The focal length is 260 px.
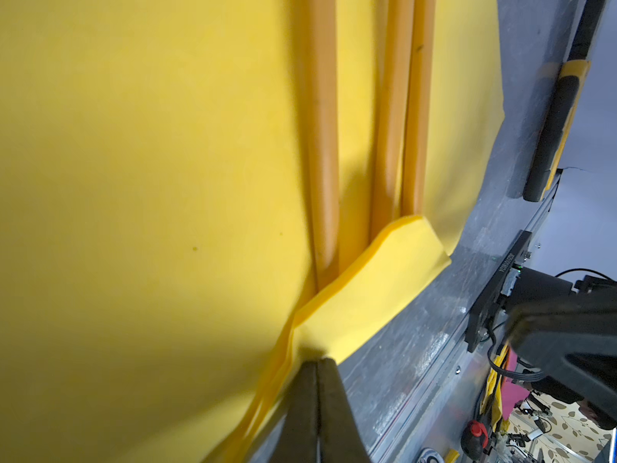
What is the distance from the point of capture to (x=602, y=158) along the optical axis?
0.435 m

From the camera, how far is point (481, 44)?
11.3 centimetres

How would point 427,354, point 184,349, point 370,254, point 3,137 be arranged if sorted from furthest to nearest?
1. point 427,354
2. point 370,254
3. point 184,349
4. point 3,137

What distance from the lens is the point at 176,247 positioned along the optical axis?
52mm

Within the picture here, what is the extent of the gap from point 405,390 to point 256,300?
6.80 inches

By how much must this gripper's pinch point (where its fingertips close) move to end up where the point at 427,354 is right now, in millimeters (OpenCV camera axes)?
(92, 40, 108)

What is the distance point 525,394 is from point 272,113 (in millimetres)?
843

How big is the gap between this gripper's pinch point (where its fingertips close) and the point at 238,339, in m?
0.039

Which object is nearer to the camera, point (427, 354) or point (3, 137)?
point (3, 137)

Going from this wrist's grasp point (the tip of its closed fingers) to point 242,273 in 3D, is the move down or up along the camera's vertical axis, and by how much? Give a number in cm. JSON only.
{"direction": "up", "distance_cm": 4.0}

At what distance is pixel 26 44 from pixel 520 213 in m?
0.397

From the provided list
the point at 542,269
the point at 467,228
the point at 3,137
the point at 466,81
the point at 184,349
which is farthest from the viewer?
the point at 542,269

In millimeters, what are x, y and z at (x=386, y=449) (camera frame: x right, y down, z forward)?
(60, 157, 201)

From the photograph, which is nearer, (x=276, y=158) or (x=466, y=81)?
(x=276, y=158)

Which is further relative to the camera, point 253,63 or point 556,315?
point 556,315

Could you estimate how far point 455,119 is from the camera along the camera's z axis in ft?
0.377

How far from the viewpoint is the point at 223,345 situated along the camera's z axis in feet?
0.220

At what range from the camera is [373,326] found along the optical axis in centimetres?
10.8

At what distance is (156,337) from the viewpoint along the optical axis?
0.180 ft

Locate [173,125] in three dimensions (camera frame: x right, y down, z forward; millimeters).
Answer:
(-24, -17, 46)

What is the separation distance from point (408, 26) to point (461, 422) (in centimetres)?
59.2

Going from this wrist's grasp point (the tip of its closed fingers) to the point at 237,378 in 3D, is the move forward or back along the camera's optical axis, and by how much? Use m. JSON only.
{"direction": "back", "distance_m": 0.021}

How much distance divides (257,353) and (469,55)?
135 mm

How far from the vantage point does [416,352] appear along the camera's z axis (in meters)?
0.183

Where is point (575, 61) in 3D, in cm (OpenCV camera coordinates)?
(24.0, -14.3, 22.9)

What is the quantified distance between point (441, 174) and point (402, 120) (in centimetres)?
5.1

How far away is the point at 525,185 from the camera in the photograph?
275mm
